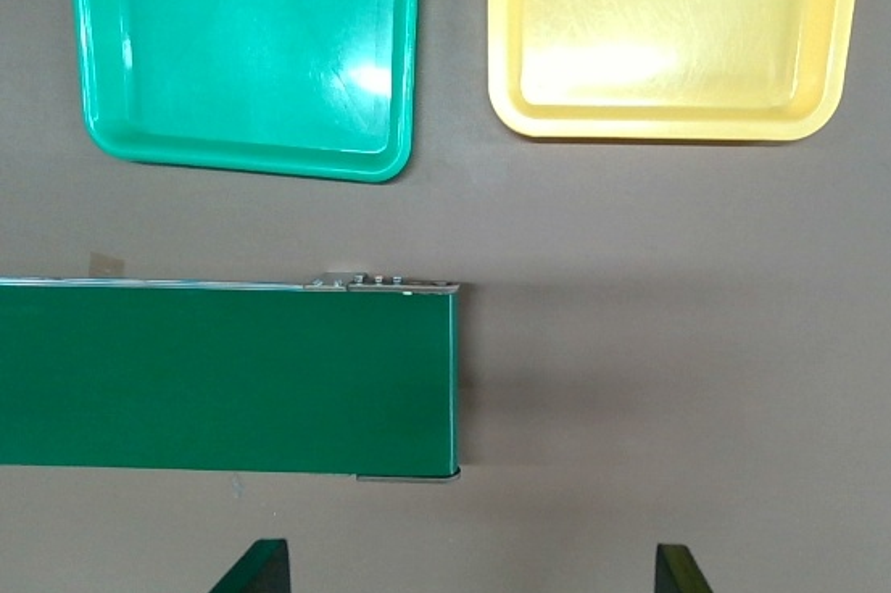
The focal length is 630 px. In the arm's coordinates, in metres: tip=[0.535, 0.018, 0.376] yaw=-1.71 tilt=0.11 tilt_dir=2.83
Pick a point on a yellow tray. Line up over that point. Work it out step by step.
Yellow tray: pixel (624, 41)
Spot straight below the gripper: (510, 304)
Gap right in the image ≈ 0.091 m
Gap up in the image ≈ 0.207 m
Image right, in the arm's axes = (cos(yaw), sin(yaw)) = (cos(-1.71), sin(-1.71)) = (-0.139, -0.990)
Image up, in the arm's axes = (-sin(yaw), cos(yaw)) = (0.990, -0.139)
Move = gap right * image right + gap up * image up = 0.091 * (-0.139, -0.990) + 0.207 * (0.990, -0.139) = (0.192, -0.119) m
Target = tip + move = (0.535, 0.018) + (0.192, -0.119) = (0.727, -0.101) m
Distance to move = sqrt(0.192^2 + (-0.119)^2) = 0.226 m
Already lined up (within 0.02 m)? 0.226 >= 0.02, so no
